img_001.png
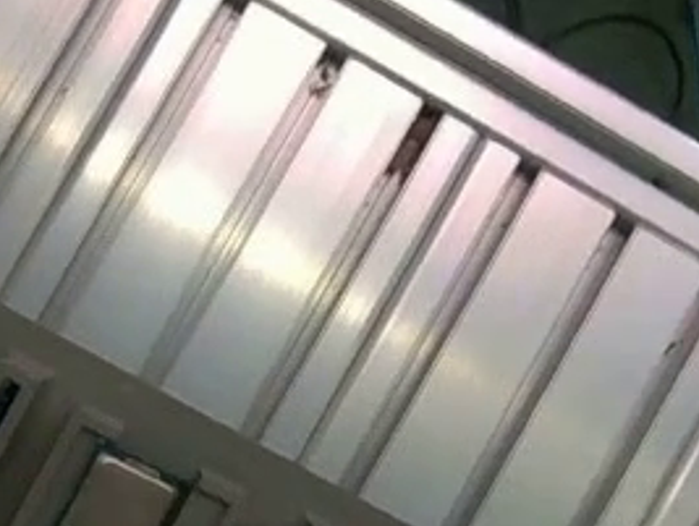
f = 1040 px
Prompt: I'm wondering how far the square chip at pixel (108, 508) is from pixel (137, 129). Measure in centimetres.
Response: 13.1 cm

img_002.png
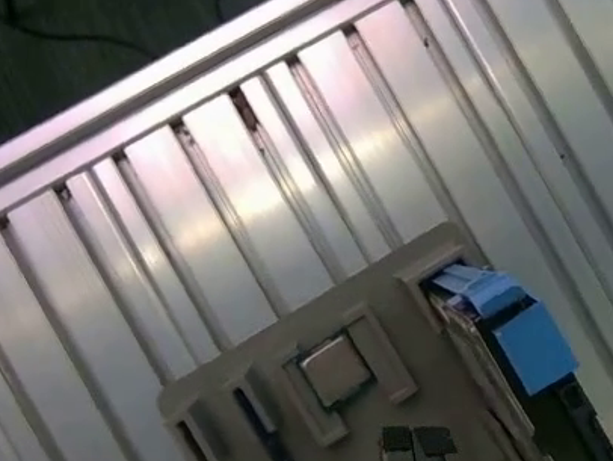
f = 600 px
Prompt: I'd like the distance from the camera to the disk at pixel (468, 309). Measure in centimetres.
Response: Its depth is about 21.7 cm.

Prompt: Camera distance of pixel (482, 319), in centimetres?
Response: Maybe 20.3 cm.

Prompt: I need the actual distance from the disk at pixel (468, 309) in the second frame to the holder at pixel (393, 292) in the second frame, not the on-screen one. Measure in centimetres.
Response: Somewhere around 13.6 cm.

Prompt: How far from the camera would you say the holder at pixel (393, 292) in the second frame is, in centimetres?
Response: 35.2 cm.

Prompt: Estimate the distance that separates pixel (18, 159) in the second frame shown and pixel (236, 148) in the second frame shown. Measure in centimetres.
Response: Best guess: 13.1 cm.

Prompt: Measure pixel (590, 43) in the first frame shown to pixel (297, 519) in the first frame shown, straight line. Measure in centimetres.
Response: 105.1 cm

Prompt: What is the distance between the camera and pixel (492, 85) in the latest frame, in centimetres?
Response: I'd say 36.1 cm.

